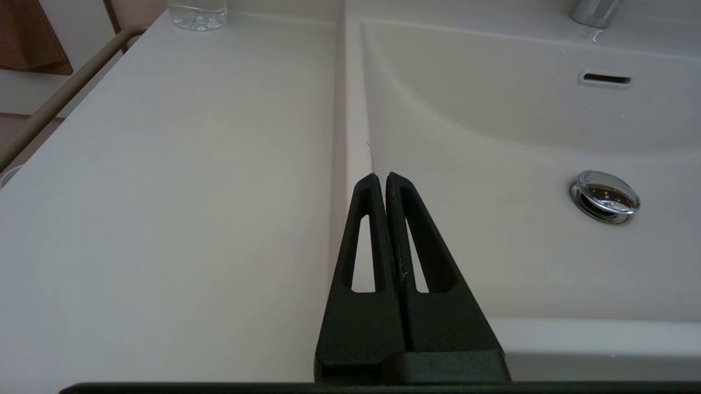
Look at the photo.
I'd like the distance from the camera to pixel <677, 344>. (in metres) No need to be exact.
About 0.14 m.
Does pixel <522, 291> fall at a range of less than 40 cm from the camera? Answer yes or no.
Yes.
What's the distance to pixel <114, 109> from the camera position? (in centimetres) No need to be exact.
Roughly 31 cm from the viewpoint.
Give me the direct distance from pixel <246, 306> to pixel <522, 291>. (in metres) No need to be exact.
About 0.23 m.
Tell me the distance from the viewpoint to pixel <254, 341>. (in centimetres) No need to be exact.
19 cm or so.
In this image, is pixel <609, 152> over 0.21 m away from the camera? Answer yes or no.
Yes.
